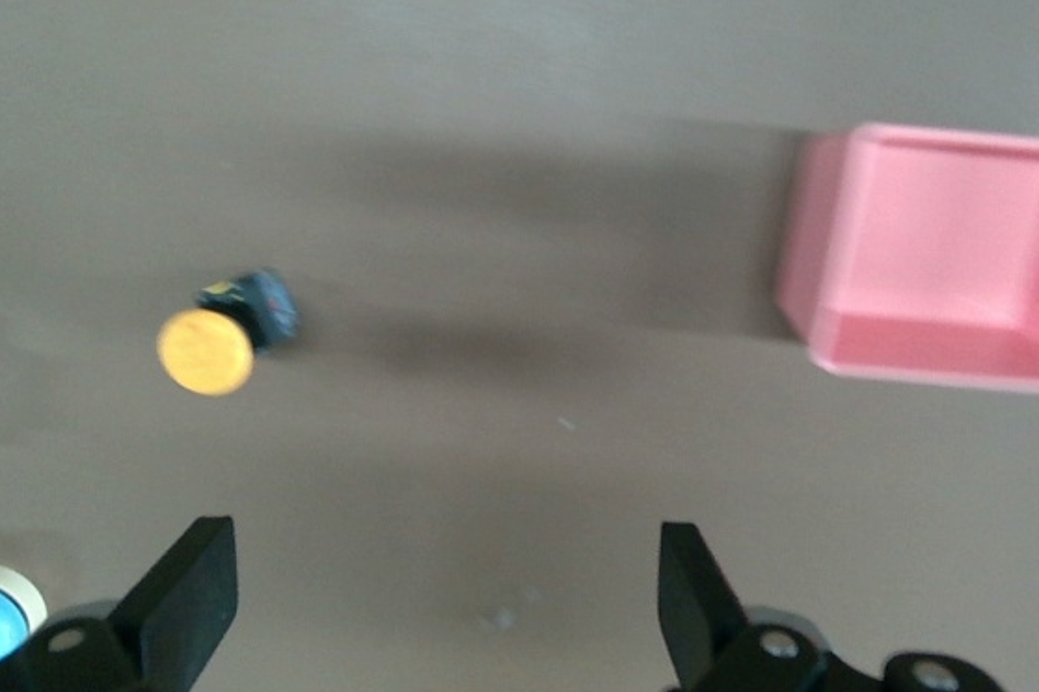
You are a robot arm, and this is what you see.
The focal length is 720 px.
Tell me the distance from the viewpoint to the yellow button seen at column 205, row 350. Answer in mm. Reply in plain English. Along the camera's viewing axis, the yellow button seen at column 205, row 350 is 311 mm out.
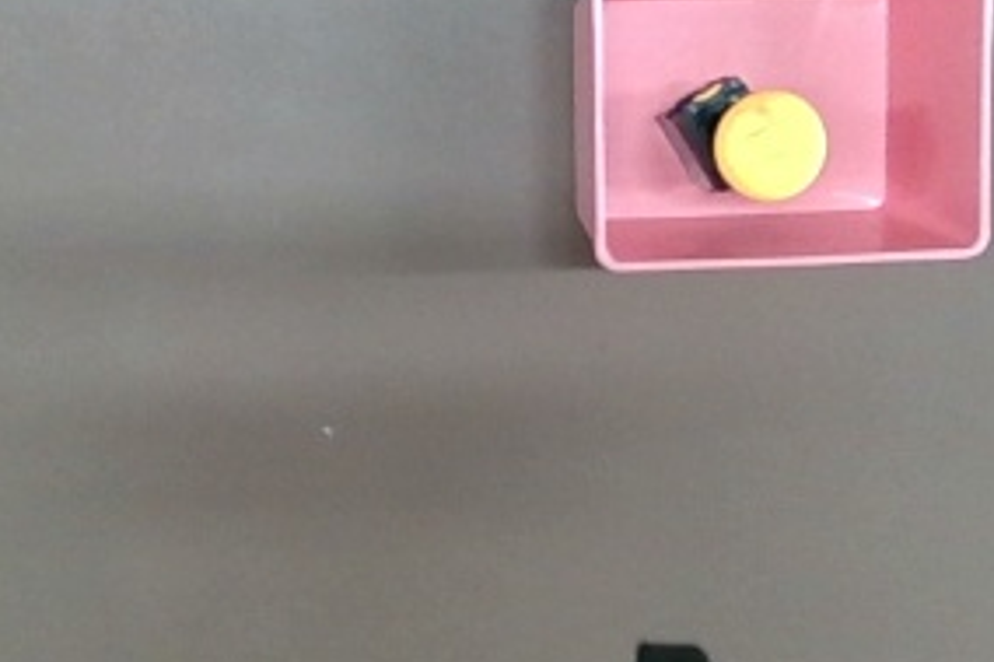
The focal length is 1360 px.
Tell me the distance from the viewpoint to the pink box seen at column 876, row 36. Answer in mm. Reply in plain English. Along the camera's viewing axis, the pink box seen at column 876, row 36 is 551 mm out.
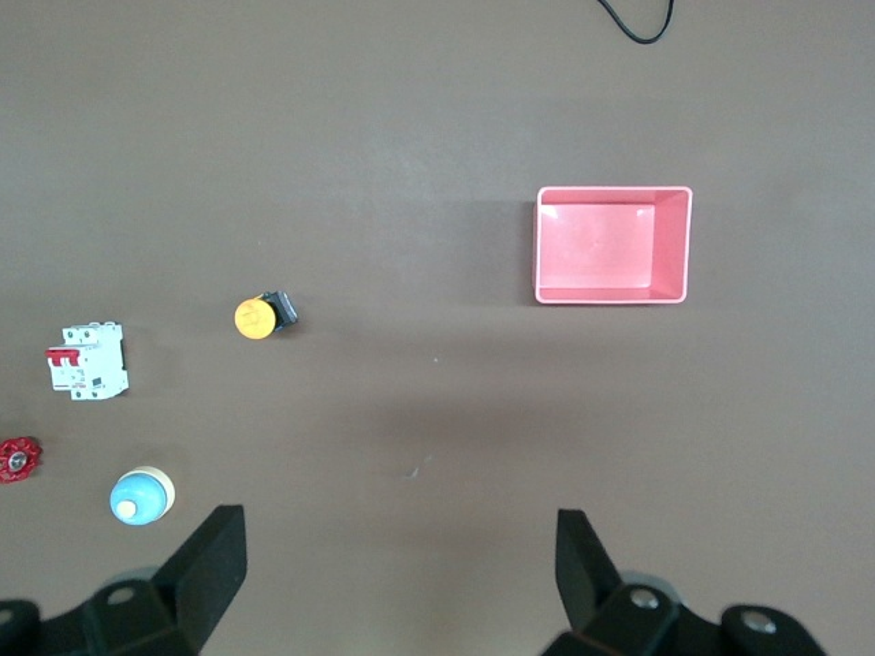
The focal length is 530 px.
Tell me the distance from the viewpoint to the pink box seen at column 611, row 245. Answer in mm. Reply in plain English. Along the camera's viewing axis, the pink box seen at column 611, row 245 is 567 mm out.
